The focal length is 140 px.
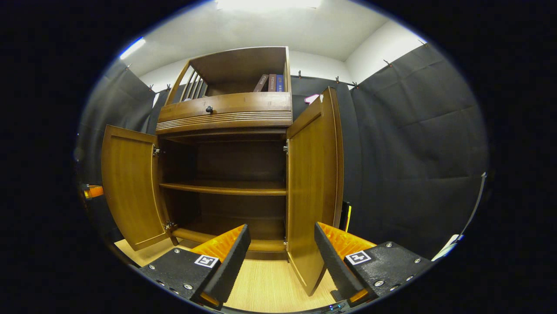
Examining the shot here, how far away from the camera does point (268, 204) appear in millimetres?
791

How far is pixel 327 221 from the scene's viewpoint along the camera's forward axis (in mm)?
178

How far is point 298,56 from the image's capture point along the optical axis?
1.608 metres

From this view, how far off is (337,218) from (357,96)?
1.357 metres

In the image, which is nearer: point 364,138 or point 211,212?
point 211,212

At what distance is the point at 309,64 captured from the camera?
159.6cm

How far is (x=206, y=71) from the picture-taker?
0.673m

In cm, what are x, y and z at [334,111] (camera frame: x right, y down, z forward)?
(7.4, -7.5, 16.8)

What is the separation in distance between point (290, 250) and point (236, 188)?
0.333 meters

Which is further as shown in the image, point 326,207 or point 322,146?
point 322,146

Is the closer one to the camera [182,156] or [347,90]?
[182,156]

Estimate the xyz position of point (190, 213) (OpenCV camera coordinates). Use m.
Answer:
(-0.539, 0.365, 0.663)

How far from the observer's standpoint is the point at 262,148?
80.1 centimetres

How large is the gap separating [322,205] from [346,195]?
94.3cm

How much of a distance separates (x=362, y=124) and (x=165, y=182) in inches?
56.37

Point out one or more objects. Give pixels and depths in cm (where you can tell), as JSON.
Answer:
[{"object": "shoe cabinet", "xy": [226, 131], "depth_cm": 45.6}, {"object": "drawer", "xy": [226, 109], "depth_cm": 44.7}, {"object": "shelf", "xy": [224, 188], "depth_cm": 47.7}, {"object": "floor", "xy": [265, 283]}]

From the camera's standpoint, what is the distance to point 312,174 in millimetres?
247

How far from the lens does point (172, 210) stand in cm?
50.1
